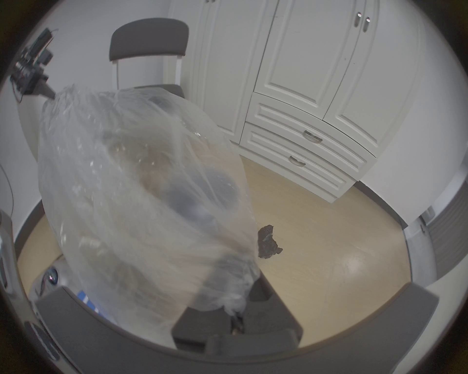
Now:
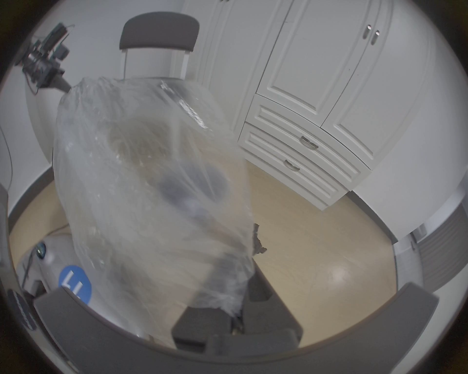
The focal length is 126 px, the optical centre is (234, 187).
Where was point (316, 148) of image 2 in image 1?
[321, 141]
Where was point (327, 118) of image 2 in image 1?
[329, 110]
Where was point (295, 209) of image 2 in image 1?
[305, 204]
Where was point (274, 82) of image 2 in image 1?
[271, 78]
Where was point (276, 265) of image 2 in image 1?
[292, 263]
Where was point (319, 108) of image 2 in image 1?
[319, 101]
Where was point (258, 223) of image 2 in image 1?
[272, 224]
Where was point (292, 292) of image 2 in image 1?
[311, 289]
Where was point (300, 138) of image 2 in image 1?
[303, 133]
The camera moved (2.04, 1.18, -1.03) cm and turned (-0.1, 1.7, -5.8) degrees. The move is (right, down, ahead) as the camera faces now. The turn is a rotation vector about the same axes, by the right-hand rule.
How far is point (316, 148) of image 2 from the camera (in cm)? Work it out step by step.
In image 1: (321, 141)
Lens distortion: too large to triangulate
Depth by eye ≈ 60.0 cm
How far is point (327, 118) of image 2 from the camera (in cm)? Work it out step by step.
In image 1: (329, 110)
Lens distortion: too large to triangulate
Depth by eye ≈ 49.5 cm
